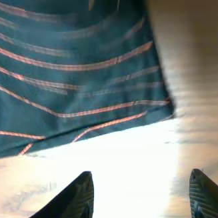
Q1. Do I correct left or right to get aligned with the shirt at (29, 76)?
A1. I'd say left.

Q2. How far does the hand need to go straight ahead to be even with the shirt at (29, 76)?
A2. Roughly 4.1 centimeters.

